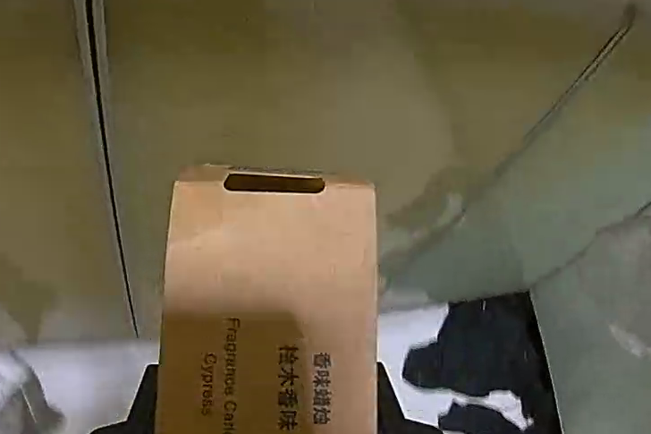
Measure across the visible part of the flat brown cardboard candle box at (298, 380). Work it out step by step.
Actual span ≈ 3.8 cm
Endpoints: (157, 379), (376, 381)
Span in the image = √((376 − 157)² + (381 − 379)²) = 219 px
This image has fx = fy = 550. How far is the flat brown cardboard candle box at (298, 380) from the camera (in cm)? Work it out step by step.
Depth = focal length × actual span / span in the image = 550 × 3.8 / 219 = 9.5 cm
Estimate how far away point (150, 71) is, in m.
0.28
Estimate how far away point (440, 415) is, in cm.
82.4
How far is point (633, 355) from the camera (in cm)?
62.8
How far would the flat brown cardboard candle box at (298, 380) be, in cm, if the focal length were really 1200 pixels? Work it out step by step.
Depth = focal length × actual span / span in the image = 1200 × 3.8 / 219 = 20.8 cm
